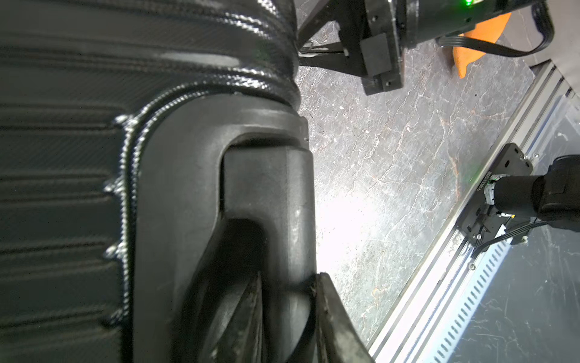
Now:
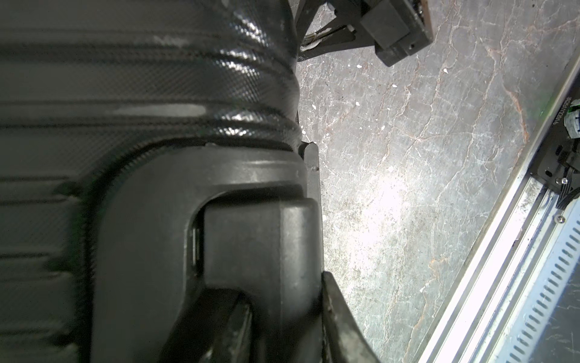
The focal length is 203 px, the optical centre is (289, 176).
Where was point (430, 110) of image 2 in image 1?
[392, 159]
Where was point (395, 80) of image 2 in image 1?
[368, 127]
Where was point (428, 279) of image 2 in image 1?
[369, 305]
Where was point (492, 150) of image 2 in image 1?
[433, 202]
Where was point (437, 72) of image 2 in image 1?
[401, 129]
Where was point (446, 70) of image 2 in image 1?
[408, 128]
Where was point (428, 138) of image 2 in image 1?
[387, 182]
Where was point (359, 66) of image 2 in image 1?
[341, 108]
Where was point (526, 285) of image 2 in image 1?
[442, 318]
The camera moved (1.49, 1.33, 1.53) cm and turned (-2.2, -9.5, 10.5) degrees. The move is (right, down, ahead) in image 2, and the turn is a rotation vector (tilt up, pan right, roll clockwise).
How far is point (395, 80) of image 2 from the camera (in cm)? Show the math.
Same point in image 1: (368, 127)
Lens distortion: small, but non-square pixels can throw off triangulation
Depth by eye ≈ 28.7 cm
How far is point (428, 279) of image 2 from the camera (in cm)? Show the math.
Same point in image 1: (369, 305)
Lens distortion: small, but non-square pixels can throw off triangulation
Depth by eye ≈ 27.8 cm
